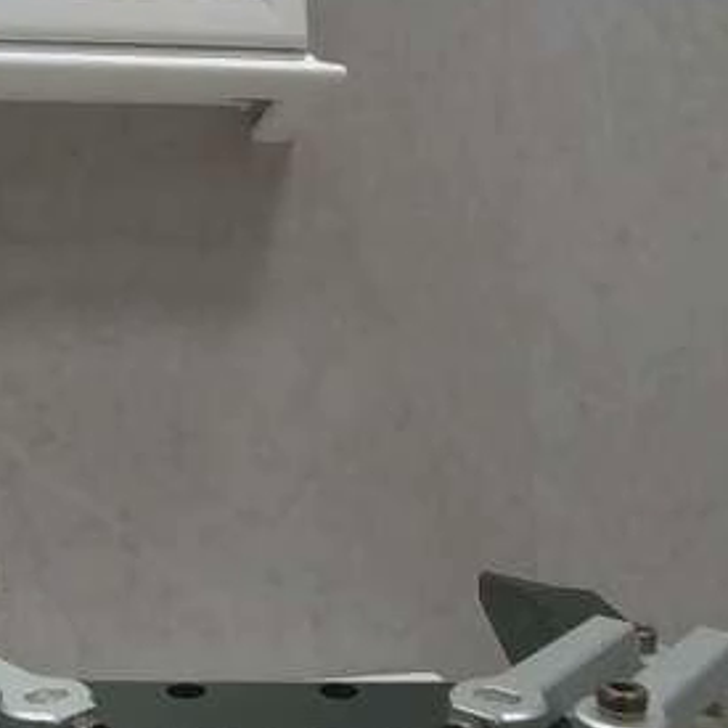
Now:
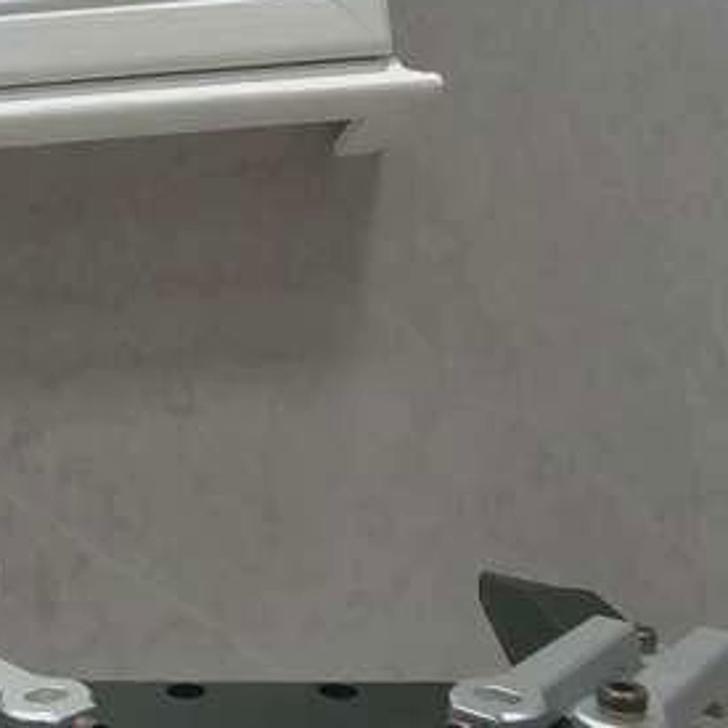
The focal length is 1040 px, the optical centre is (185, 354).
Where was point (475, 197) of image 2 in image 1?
[366, 185]
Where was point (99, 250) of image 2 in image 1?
[47, 200]
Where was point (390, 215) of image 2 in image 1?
[295, 194]
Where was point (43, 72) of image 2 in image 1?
[22, 31]
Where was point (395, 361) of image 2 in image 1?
[292, 316]
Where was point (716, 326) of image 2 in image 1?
[555, 310]
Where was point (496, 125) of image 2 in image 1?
[387, 129]
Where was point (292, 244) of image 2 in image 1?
[212, 210]
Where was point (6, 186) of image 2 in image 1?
out of view
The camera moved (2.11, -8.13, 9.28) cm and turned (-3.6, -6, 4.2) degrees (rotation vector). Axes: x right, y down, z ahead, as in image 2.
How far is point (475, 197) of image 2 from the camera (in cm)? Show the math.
Match in image 1: (366, 185)
Lens distortion: small
Corrected for the turn = (366, 185) rotated by (3.6, 6, -4.2) degrees = (468, 95)
Shift in y = 95 − 197 = -102 px
Pixels from centre = 95 − 354 = -259 px
Depth = (focal length × move down − pixels from centre × move ahead) / shift = (1040 × (-8.13) − (-259) × 9.28) / (-102) = (-8455.2 − (-2403.52)) / (-102) = -6051.68 / (-102) = 59.3 cm
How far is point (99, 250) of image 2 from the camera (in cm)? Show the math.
Match in image 1: (47, 200)
Lens distortion: small
Corrected for the turn = (47, 200) rotated by (3.6, 6, -4.2) degrees = (142, 141)
Shift in y = 141 − 250 = -109 px
Pixels from centre = 141 − 354 = -213 px
Depth = (focal length × move down − pixels from centre × move ahead) / shift = (1040 × (-8.13) − (-213) × 9.28) / (-109) = (-8455.2 − (-1976.64)) / (-109) = -6478.56 / (-109) = 59.4 cm
